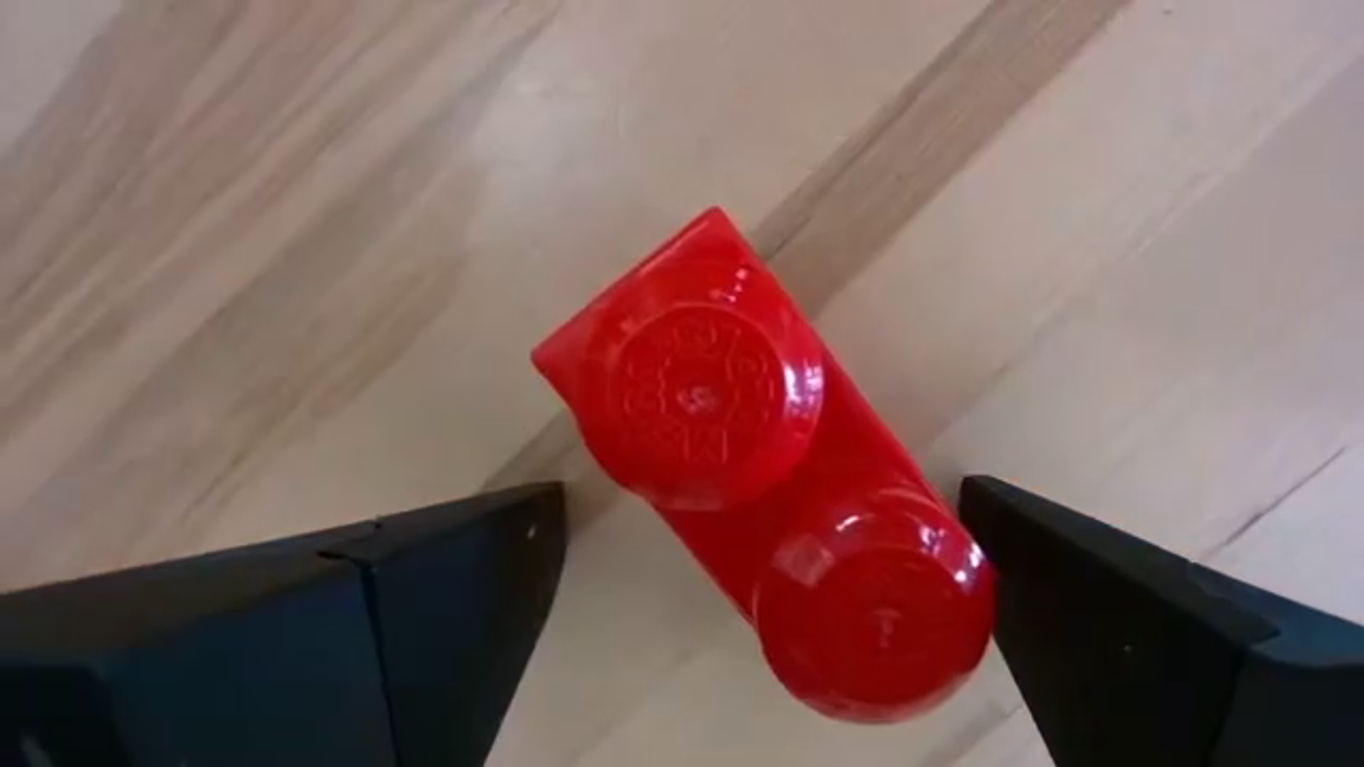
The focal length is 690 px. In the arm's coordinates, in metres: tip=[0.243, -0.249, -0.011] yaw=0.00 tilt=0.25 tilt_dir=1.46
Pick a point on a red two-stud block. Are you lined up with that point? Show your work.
Red two-stud block: pixel (732, 427)
Going straight down, the gripper lands at: (752, 509)
Gap right in the image ≈ -0.007 m
Gap up in the image ≈ 0.019 m
Image right, in the arm's axes = (cos(yaw), sin(yaw)) = (cos(0.00), sin(0.00)) = (1.000, 0.000)
Image up, in the arm's axes = (-sin(yaw), cos(yaw)) = (0.000, 1.000)
Move = gap right · image right + gap up · image up = -0.007 · (1.000, 0.000) + 0.019 · (0.000, 1.000) = (-0.007, 0.019) m
New position = tip + move = (0.243, -0.249) + (-0.007, 0.019) = (0.236, -0.230) m
Distance to move = √((-0.007)² + 0.019²) = 0.02025 m
Lined up (within 0.02 m)? 0.02025 ≥ 0.02, so no
